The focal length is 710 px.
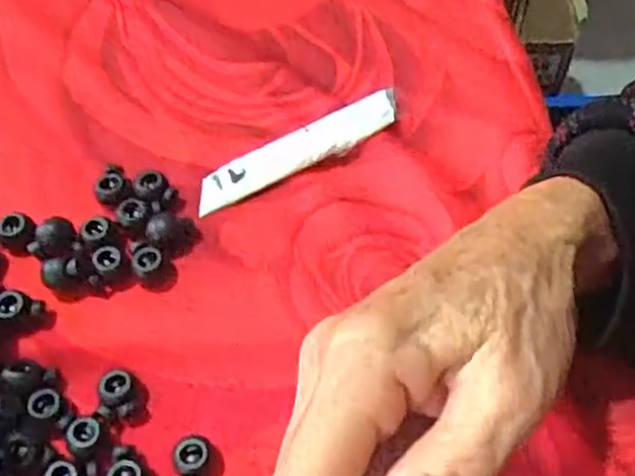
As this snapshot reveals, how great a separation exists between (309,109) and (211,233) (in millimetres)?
80

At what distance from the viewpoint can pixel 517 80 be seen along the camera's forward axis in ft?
1.136

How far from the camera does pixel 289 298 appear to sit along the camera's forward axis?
0.960 ft

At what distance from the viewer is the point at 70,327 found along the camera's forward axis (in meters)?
0.287

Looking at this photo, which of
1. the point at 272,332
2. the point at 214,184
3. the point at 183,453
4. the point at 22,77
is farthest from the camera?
the point at 22,77

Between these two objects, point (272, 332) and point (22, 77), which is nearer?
point (272, 332)

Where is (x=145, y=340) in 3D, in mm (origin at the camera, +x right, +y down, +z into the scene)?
(-69, 41, 287)

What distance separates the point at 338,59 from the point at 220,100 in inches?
2.49

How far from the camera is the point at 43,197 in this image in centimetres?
32.2

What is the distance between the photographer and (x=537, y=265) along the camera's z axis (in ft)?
0.642

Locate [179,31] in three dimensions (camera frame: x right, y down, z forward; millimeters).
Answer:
(-70, -105, 362)

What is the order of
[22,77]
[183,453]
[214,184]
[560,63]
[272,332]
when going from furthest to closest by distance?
[560,63] > [22,77] > [214,184] > [272,332] > [183,453]

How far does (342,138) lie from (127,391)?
145 millimetres

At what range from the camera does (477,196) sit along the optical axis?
1.019 feet

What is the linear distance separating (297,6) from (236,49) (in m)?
0.046

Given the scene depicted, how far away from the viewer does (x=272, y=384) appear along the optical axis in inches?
10.97

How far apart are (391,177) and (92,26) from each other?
180 mm

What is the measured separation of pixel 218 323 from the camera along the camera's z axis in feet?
0.954

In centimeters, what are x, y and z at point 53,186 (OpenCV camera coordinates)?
(-12.0, -2.3, 32.4)

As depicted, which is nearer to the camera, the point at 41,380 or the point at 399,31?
the point at 41,380

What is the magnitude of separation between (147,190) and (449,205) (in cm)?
13.2

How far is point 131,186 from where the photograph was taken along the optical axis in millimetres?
312

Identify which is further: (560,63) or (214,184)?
(560,63)
